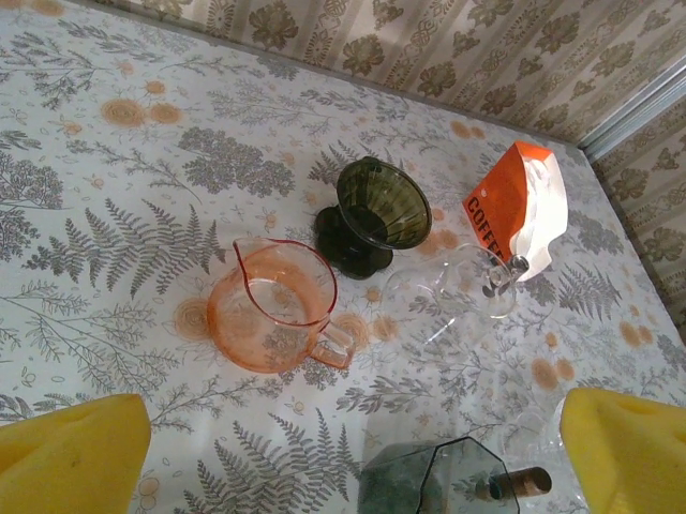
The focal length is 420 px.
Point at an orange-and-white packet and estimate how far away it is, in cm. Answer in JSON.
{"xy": [516, 209], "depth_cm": 50.1}
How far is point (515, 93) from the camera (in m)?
0.751
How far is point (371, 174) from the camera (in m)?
0.440
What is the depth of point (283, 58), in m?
0.600
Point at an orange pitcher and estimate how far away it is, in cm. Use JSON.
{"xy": [280, 278], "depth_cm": 40.8}
